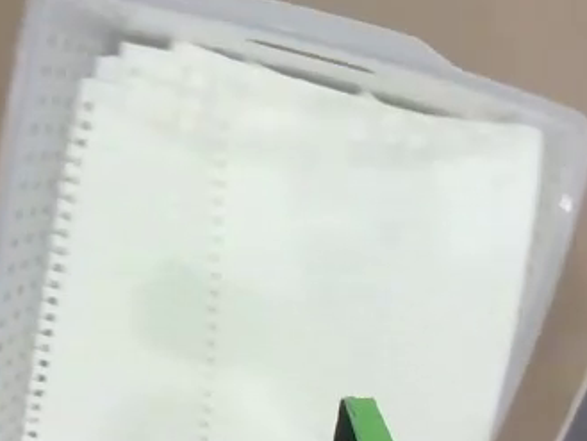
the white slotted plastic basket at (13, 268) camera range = 24.9 centimetres
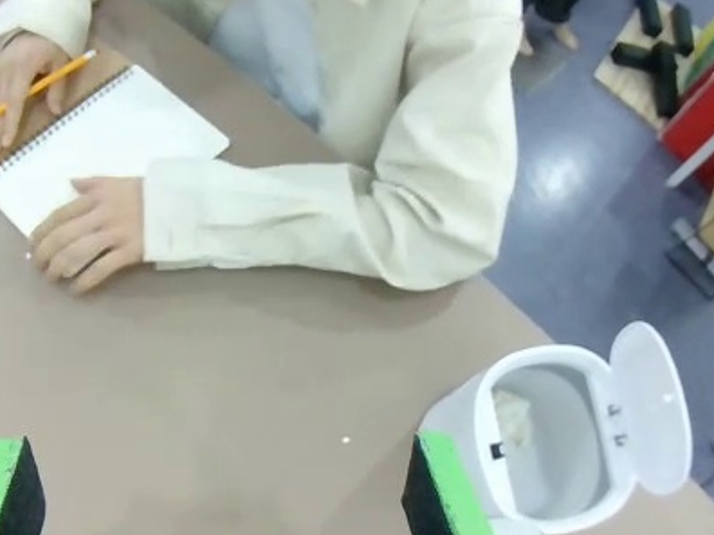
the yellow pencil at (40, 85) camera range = 57.9 centimetres
